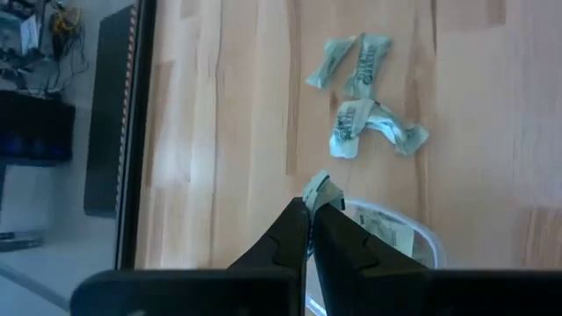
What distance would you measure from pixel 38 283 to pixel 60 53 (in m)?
1.96

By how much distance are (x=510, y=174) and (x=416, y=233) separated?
74 mm

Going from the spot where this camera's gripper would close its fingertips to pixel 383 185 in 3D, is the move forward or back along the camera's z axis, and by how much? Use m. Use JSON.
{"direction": "forward", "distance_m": 0.121}

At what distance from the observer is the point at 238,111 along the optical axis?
0.32 m

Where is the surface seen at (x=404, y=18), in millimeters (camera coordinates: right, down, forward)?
(100, -118, 234)

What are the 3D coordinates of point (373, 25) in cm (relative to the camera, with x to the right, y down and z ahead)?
(7.9, -11.8, 24.7)

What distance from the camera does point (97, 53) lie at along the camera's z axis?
7.054 ft

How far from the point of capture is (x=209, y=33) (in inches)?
13.77

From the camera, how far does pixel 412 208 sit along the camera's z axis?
219 millimetres

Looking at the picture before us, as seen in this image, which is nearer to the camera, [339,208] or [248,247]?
[339,208]

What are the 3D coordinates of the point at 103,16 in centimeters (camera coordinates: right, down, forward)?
(-139.6, -111.6, 217.6)

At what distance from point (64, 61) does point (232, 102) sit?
2899mm

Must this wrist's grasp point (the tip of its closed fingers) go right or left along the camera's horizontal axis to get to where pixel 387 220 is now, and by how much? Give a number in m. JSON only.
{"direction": "right", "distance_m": 0.056}

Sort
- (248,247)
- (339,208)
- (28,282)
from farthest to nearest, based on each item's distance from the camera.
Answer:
(28,282)
(248,247)
(339,208)

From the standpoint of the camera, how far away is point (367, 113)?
230 millimetres

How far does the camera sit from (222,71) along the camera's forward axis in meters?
0.33

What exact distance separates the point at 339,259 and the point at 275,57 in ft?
0.87

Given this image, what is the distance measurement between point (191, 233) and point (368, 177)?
215 millimetres

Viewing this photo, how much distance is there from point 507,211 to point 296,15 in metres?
0.25

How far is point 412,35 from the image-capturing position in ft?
0.75

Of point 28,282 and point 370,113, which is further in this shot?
point 28,282

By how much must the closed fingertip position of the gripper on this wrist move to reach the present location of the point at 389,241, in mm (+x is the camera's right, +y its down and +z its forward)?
(57, 32, 69)

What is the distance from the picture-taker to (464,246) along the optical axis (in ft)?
0.65

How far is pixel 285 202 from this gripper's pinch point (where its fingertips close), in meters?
0.17

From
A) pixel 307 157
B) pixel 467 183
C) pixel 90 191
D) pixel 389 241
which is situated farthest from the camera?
pixel 90 191

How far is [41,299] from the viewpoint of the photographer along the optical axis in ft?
7.46

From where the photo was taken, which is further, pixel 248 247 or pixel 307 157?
pixel 248 247
